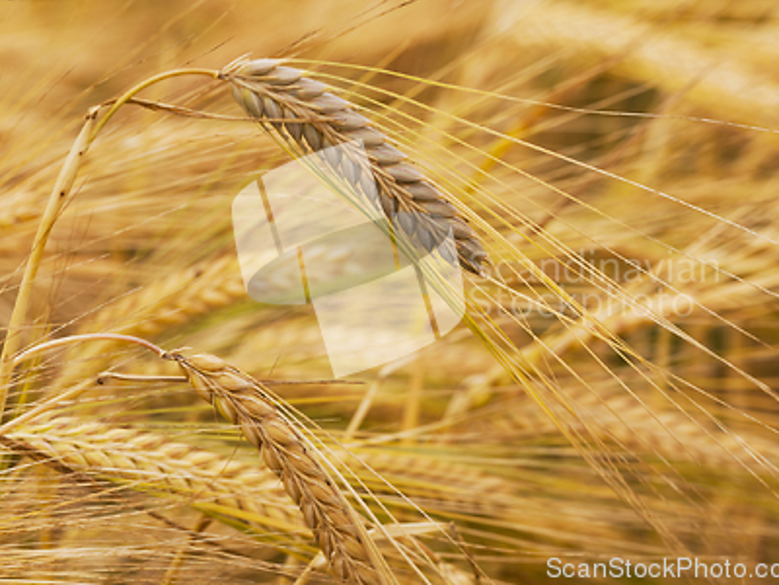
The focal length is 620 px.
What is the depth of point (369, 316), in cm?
22.6
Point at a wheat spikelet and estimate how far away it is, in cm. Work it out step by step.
Location: (160, 467)
Opposite edges: (8, 431), (296, 509)
Span in pixels = √((296 - 8)² + (509 - 431)²) = 298 px
Physical span ≈ 7.8 cm
Distance from the camera = focal length × physical span / span in pixels = 620 × 7.8 / 298 = 16.2 cm
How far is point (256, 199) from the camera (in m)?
0.203
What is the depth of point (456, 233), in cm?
13.6
